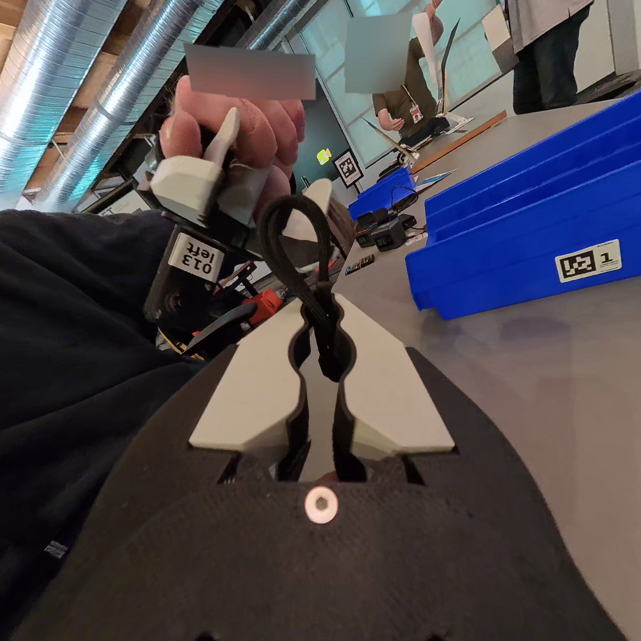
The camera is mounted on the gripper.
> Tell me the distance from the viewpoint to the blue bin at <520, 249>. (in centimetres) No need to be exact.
The depth is 25 cm.
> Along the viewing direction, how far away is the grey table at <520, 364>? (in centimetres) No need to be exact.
Its depth is about 23 cm.
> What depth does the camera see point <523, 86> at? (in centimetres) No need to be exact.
I'd say 208 cm.
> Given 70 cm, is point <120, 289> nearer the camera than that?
Yes
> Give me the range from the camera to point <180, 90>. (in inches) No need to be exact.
I'd estimate 6 in.
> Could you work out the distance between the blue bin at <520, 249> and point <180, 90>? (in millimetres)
Best guess: 284 mm.
